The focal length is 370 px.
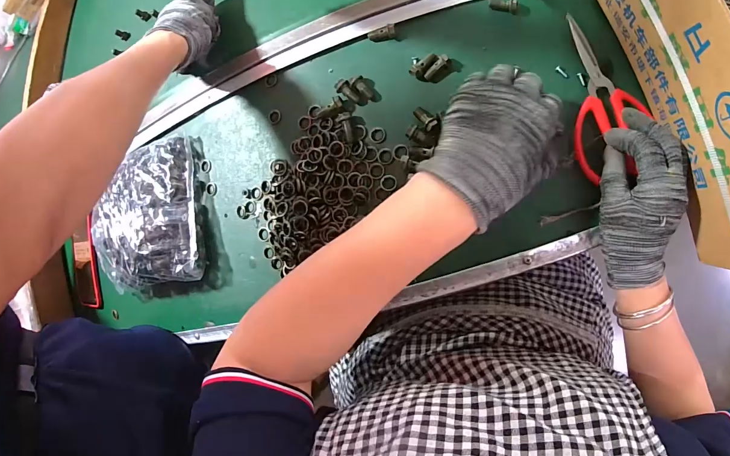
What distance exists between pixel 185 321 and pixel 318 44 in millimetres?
360

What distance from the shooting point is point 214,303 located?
1.321 feet

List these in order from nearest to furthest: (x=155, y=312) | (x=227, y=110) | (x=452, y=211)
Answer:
(x=452, y=211)
(x=227, y=110)
(x=155, y=312)

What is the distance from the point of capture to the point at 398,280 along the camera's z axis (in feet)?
0.85

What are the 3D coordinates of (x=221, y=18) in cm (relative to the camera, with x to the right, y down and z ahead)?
(-20.0, -25.9, 40.2)

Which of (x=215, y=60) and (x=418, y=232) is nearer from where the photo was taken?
(x=418, y=232)

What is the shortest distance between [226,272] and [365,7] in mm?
319

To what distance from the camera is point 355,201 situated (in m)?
0.34

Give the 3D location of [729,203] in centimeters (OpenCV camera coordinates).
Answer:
(26.4, -0.8, 17.4)

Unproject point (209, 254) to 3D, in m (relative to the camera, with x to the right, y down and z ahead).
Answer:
(-0.181, 0.034, 0.402)

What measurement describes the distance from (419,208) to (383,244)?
3.4 centimetres

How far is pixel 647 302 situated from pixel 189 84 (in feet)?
1.77

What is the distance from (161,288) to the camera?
0.42 m

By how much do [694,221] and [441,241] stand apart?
0.24m

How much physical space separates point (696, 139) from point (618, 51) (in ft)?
0.44

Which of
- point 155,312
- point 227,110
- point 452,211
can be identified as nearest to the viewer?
point 452,211

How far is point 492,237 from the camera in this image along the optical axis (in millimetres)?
334

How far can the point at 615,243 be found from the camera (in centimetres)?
24.3

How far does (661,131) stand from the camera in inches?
8.48

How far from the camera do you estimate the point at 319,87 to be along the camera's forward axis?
35.8 centimetres

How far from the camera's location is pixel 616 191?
0.802 ft

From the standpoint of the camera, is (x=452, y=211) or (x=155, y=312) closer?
(x=452, y=211)
